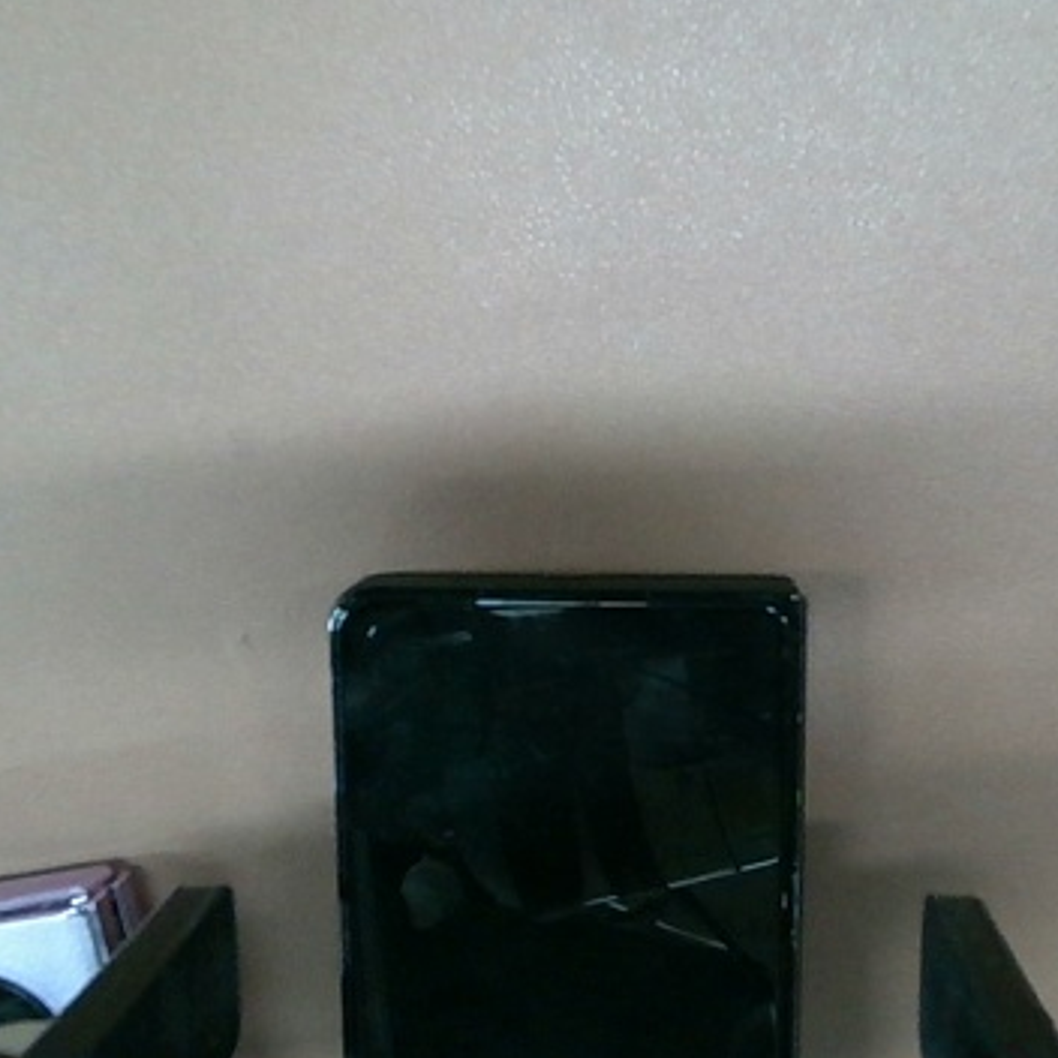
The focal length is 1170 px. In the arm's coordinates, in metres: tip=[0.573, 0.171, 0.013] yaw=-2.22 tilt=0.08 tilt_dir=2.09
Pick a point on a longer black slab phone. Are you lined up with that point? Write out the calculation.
Longer black slab phone: at (569, 749)
Going straight down, the gripper lands at: (589, 882)
Gap right in the picture ~ -0.002 m
Gap up in the picture ~ 0.021 m
Picture right, in the arm's axes = (cos(yaw), sin(yaw)) = (cos(-2.22), sin(-2.22)) = (-0.605, -0.797)
Picture up, in the arm's axes = (-sin(yaw), cos(yaw)) = (0.797, -0.605)
Move = gap right * picture right + gap up * picture up = -0.002 * (-0.605, -0.797) + 0.021 * (0.797, -0.605) = (0.018, -0.011) m
Target = tip + move = (0.573, 0.171) + (0.018, -0.011) = (0.591, 0.160) m
Distance to move = sqrt(0.018**2 + (-0.011)**2) = 0.021 m
Lined up (within 0.02 m)? 0.021 >= 0.02, so no
